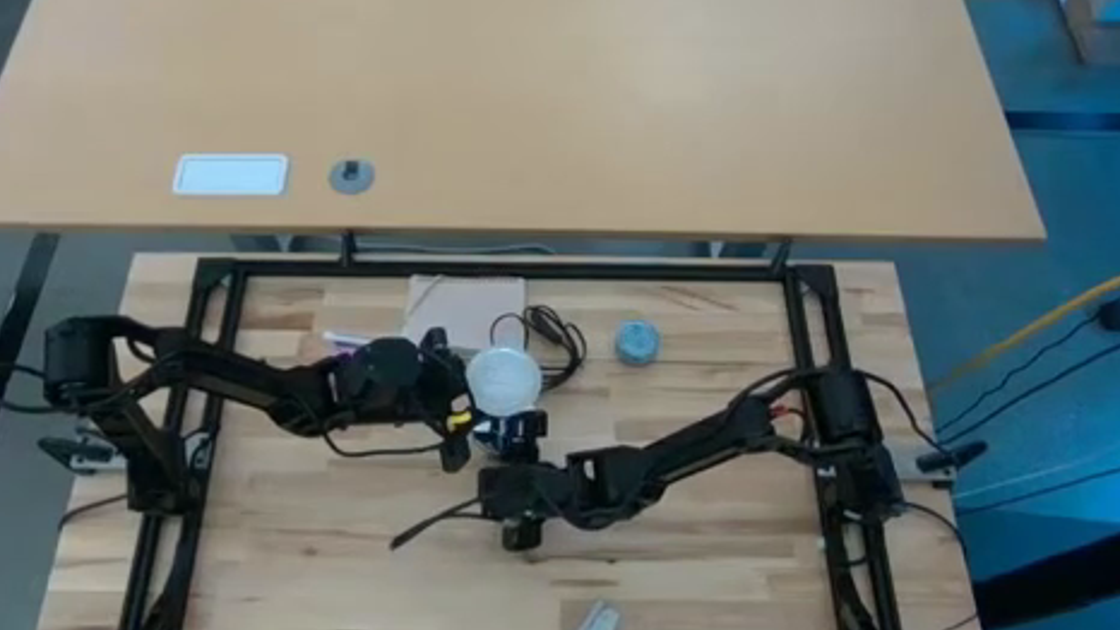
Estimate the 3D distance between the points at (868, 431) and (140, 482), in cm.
79.4
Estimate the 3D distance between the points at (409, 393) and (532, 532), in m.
0.246
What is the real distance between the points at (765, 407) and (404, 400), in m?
0.413
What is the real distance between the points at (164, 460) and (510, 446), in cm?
41.7
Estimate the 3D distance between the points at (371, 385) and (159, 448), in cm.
27.3
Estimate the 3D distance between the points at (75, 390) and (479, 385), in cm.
46.6
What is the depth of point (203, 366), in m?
0.744
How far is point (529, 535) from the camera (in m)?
0.992
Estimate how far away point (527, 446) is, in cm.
98.4
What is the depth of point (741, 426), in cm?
72.5
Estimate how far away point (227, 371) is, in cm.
77.0
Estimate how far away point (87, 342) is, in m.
0.702
